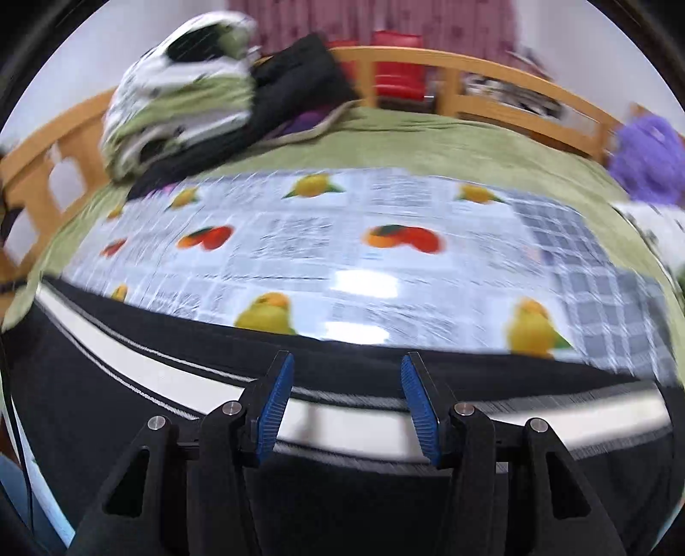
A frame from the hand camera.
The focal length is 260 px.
What distance separates the spot at (x=303, y=288) from the camera?
(a) 238 millimeters (b) 489 millimeters
=> a
I'm trying to figure out how much farther back the spot at (x=397, y=160) is than the spot at (x=509, y=309). Any idea?
(a) 151 millimeters (b) 234 millimeters
=> b
the spot at (x=487, y=276) further from lens than the spot at (x=494, y=233)
(a) Yes (b) No
=> b
Now find how far the spot at (x=303, y=288) is from the spot at (x=320, y=382).
(a) 57 millimeters (b) 103 millimeters
=> b
between the spot at (x=407, y=69) and the spot at (x=320, y=382) which is further from camera
(a) the spot at (x=407, y=69) (b) the spot at (x=320, y=382)
=> a
Let me check the distance from the spot at (x=487, y=276) to the spot at (x=407, y=69).
(a) 872 millimeters (b) 1912 millimeters
=> b
